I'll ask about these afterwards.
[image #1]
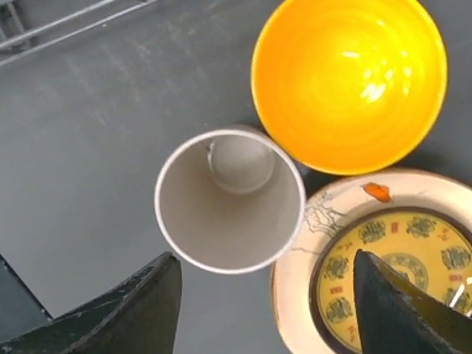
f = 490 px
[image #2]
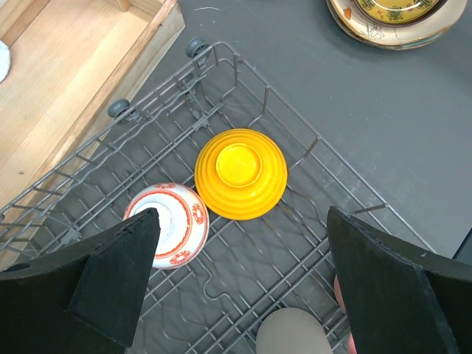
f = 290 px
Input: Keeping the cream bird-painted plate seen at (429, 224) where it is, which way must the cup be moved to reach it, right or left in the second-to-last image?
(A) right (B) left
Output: (A)
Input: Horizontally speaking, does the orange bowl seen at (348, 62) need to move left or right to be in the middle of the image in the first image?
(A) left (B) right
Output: (A)
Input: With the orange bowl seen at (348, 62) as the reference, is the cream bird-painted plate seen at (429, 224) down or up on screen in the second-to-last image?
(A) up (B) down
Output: (B)
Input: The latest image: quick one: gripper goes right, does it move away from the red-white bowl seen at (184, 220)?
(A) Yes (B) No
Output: (A)
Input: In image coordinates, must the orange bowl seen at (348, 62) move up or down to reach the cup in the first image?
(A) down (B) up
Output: (A)
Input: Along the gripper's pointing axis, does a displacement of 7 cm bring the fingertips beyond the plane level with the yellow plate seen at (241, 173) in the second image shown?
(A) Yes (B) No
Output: (B)
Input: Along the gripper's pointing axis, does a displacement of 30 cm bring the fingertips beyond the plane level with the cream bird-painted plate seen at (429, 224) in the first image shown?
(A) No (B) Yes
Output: (B)
